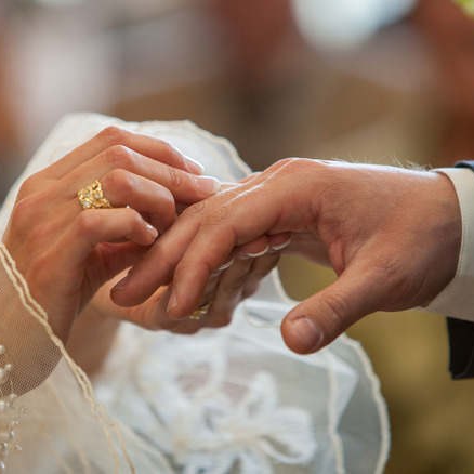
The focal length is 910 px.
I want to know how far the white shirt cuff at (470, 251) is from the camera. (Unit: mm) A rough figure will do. About 443 millimetres
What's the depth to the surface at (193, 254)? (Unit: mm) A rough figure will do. About 423 millimetres
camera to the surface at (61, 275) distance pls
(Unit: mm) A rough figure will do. About 407 millimetres
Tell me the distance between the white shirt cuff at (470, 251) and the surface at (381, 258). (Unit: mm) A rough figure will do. About 58 millimetres
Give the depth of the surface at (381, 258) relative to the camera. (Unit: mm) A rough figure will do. About 415 millimetres
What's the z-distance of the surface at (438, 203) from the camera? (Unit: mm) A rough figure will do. About 439 millimetres
